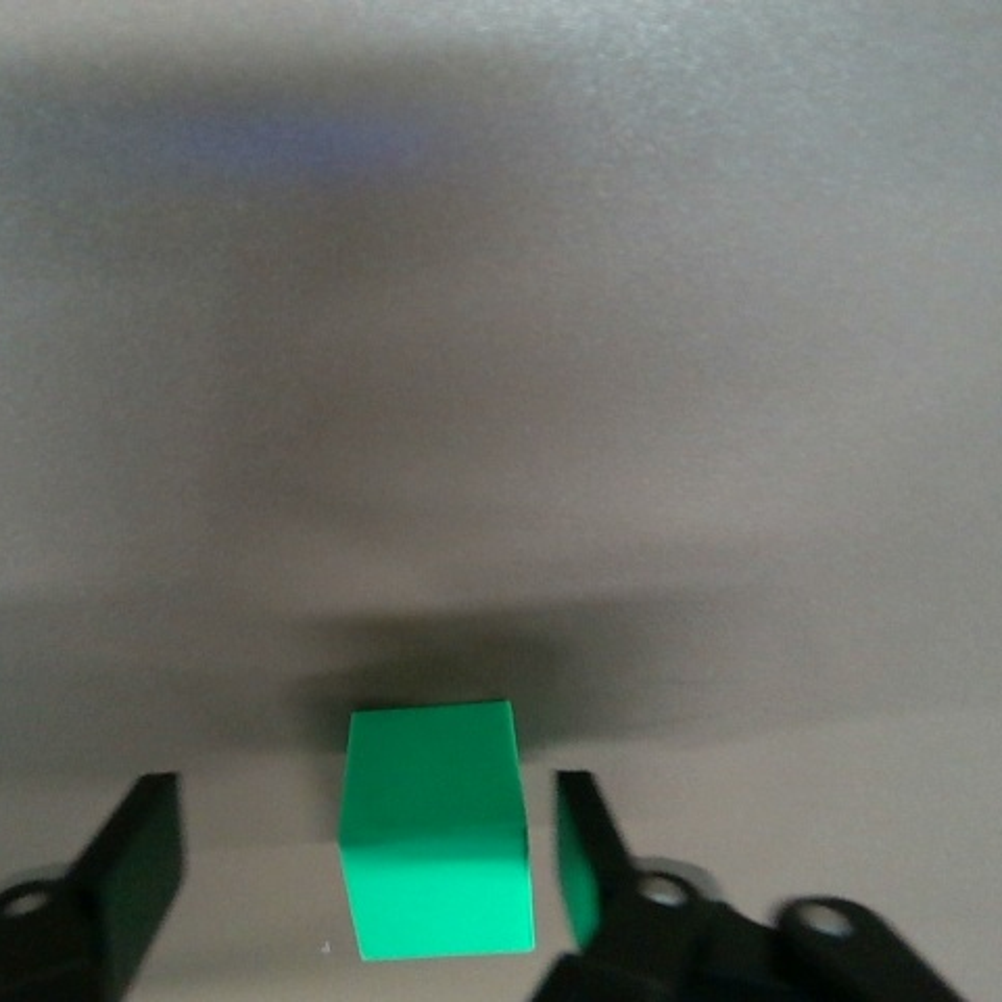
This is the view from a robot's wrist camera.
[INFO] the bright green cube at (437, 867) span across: 3 centimeters
